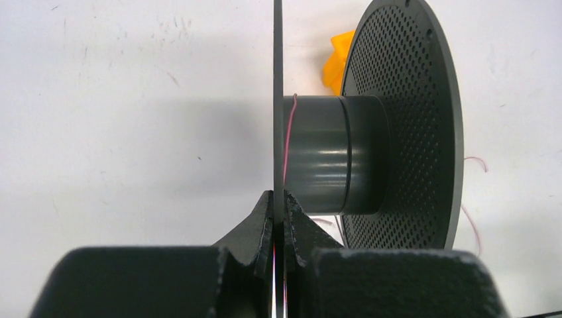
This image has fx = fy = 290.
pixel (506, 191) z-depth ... 47.2 cm
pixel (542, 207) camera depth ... 48.0 cm
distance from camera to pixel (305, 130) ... 16.3 cm
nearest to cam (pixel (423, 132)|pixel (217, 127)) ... Pixel (423, 132)
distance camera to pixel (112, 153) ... 37.9 cm
